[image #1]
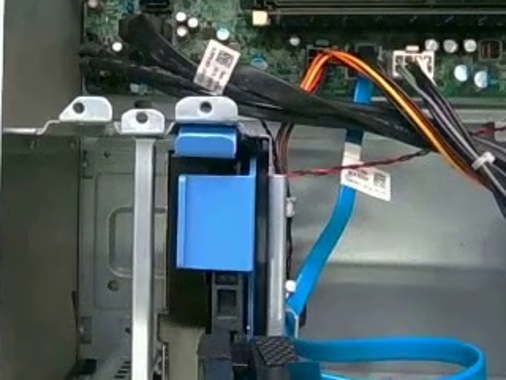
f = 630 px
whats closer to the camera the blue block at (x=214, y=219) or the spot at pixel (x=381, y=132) The blue block at (x=214, y=219).
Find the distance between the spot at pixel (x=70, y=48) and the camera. ~278 mm.
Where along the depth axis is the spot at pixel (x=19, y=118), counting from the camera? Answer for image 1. ~190 mm.
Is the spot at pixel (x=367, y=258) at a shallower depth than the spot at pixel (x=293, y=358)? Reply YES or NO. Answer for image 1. NO.
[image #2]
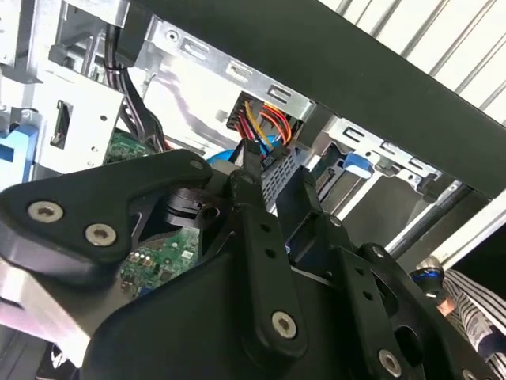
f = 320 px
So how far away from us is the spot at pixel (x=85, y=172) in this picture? ~83 mm.
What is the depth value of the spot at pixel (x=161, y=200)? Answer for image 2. ~101 mm.
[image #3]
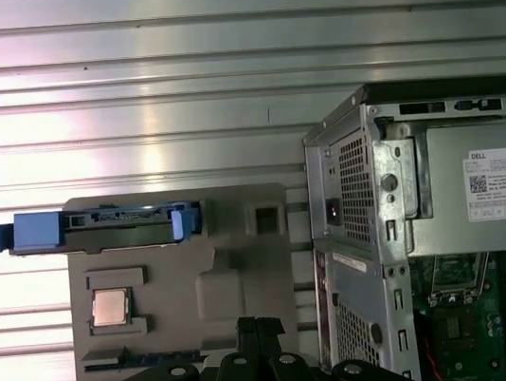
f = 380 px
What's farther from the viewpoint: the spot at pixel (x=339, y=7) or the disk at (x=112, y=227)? The spot at pixel (x=339, y=7).
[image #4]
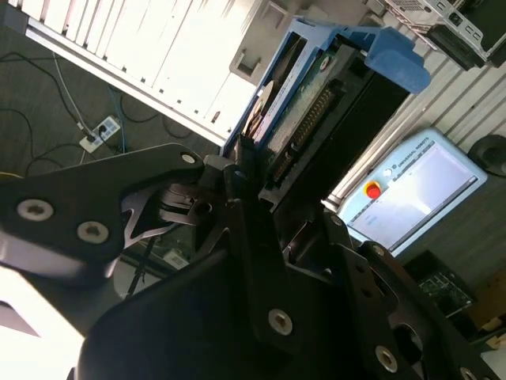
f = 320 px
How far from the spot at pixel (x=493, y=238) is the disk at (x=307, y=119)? ~2325 mm.
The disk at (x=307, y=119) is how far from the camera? ~115 mm.
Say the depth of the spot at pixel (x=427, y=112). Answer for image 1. ~264 mm.
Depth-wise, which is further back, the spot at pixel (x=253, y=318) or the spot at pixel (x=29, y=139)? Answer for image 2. The spot at pixel (x=29, y=139).
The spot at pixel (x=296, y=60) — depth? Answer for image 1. ~309 mm.
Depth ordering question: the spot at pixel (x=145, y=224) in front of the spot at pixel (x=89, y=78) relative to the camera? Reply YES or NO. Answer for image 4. YES.
